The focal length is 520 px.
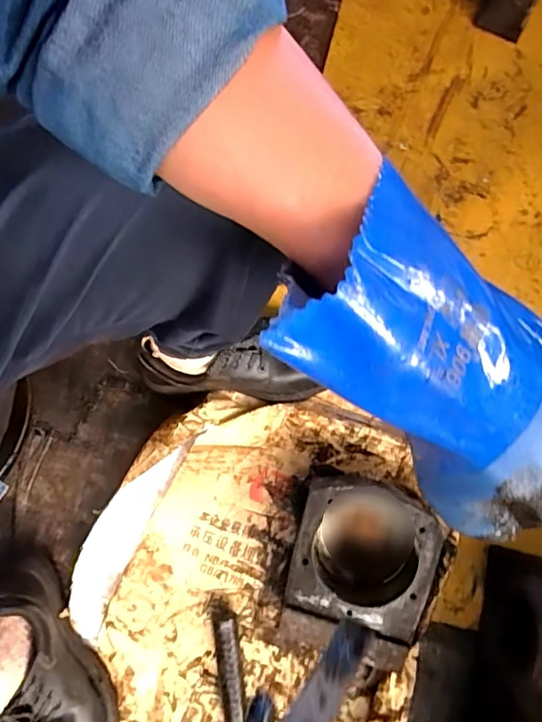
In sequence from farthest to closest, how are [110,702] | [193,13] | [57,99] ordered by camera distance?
[110,702]
[57,99]
[193,13]

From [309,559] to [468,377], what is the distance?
44.7 centimetres

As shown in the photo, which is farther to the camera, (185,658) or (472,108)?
(472,108)

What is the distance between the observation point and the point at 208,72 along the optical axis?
0.184 metres

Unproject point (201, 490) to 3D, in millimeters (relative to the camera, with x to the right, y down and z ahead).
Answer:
(-85, 158, 645)

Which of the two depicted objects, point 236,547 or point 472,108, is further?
point 472,108

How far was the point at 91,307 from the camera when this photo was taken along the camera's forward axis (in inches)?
12.92

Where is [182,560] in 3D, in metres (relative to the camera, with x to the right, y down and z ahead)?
(-0.110, 0.247, 0.654)

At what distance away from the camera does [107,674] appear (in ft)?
2.102

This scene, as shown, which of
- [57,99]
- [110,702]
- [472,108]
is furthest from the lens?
[472,108]

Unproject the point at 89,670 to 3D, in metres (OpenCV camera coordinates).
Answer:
(-0.210, 0.358, 0.619)

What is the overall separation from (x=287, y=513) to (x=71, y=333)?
1.308ft

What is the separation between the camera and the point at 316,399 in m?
0.679

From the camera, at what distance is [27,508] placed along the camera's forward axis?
2.217 ft

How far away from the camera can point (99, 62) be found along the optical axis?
189 millimetres

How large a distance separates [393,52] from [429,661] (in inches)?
33.37

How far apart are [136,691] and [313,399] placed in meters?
0.408

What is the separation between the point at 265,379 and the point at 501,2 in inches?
23.97

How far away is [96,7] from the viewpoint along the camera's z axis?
0.181m

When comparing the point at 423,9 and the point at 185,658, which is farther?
the point at 423,9

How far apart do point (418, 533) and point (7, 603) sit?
17.75 inches

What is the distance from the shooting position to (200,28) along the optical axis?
180 mm

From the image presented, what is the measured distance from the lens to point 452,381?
19.3 cm
